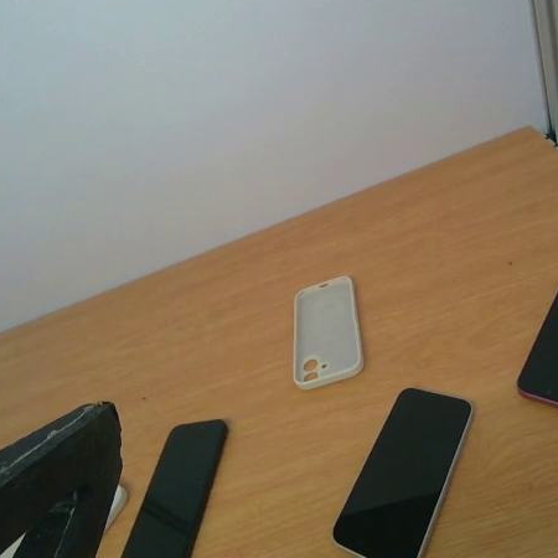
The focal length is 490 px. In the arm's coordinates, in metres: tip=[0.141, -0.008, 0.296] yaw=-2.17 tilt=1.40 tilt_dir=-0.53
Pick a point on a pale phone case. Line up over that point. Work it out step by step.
Pale phone case: pixel (327, 350)
Where the gripper would land: below the image
Error right in the image ≈ -0.126 m
Error up in the image ≈ 0.306 m
Image right, in the arm's axes = (cos(yaw), sin(yaw)) = (cos(-2.17), sin(-2.17)) = (-0.564, -0.826)
Image up, in the arm's axes = (-sin(yaw), cos(yaw)) = (0.826, -0.564)
Move = error right * image right + error up * image up = -0.126 * (-0.564, -0.826) + 0.306 * (0.826, -0.564) = (0.324, -0.069) m
Goal = tip + move = (0.141, -0.008) + (0.324, -0.069) = (0.465, -0.077) m
Length of the move = sqrt(0.324^2 + (-0.069)^2) = 0.331 m
Lined up before the move (within 0.02 m)? 0.331 >= 0.02, so no
